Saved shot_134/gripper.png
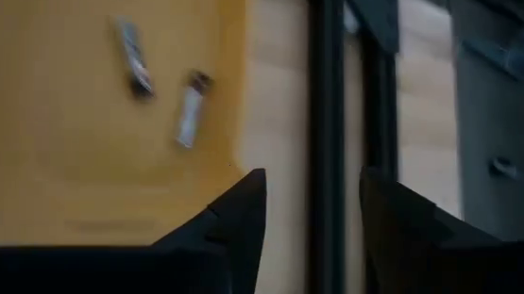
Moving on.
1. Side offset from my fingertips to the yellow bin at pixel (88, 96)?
Left 0.108m
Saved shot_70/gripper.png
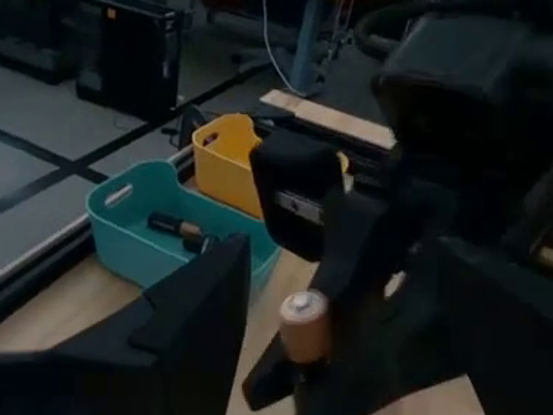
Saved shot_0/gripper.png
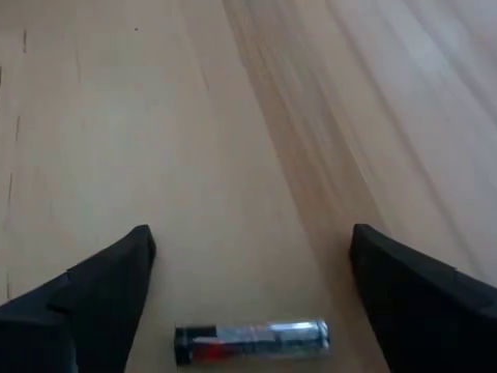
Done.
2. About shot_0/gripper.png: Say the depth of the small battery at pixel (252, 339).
0.079m
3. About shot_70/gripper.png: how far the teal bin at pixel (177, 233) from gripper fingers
0.346m
